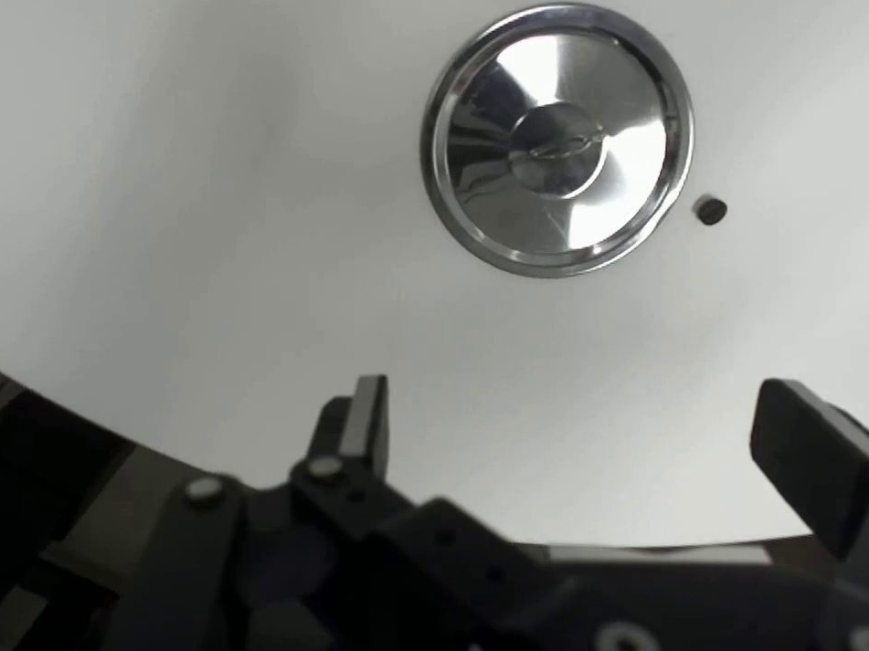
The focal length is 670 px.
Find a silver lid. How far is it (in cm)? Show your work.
Location: (556, 138)
Endpoints: (422, 141), (692, 141)
Size in the image = 692 - 422 = 270 px
Real size ≈ 10.2 cm
Depth = focal length × real size / size in the image = 670 × 10.2 / 270 = 25.3 cm
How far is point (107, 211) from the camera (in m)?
0.28
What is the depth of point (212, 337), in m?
0.30
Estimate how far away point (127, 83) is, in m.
0.26
